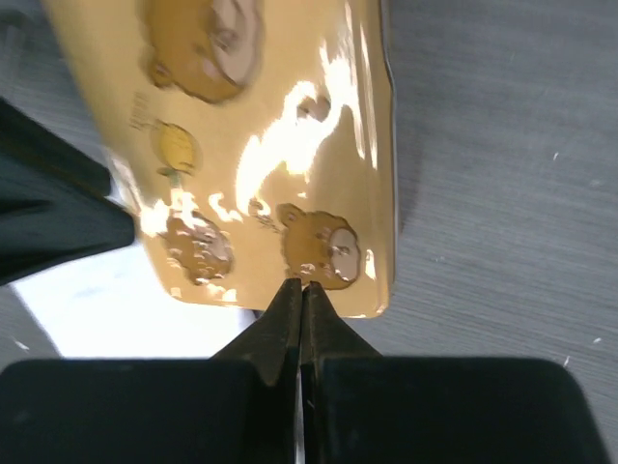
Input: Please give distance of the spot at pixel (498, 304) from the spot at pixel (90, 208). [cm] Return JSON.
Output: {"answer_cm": 20.3}
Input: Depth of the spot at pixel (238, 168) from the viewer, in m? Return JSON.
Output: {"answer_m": 0.163}
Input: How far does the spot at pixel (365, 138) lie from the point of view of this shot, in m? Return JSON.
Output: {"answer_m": 0.142}
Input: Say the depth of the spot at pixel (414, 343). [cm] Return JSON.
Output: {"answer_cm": 25.4}
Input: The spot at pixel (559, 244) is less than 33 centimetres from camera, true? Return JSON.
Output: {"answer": true}
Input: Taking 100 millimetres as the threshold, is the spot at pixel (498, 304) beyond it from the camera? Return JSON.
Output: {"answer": true}
